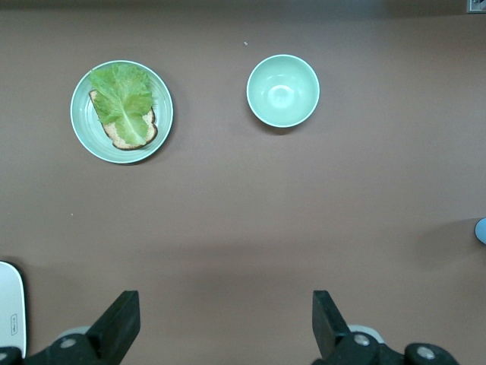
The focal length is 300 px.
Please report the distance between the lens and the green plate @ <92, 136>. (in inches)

about 22.9 in

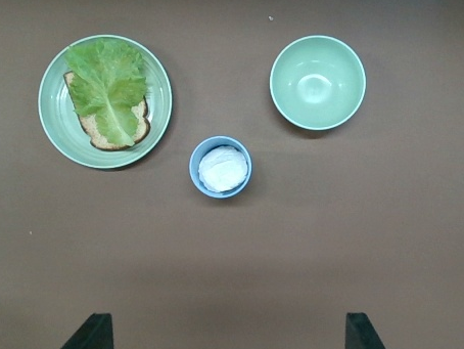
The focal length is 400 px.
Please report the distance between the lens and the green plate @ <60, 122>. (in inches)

about 23.5 in

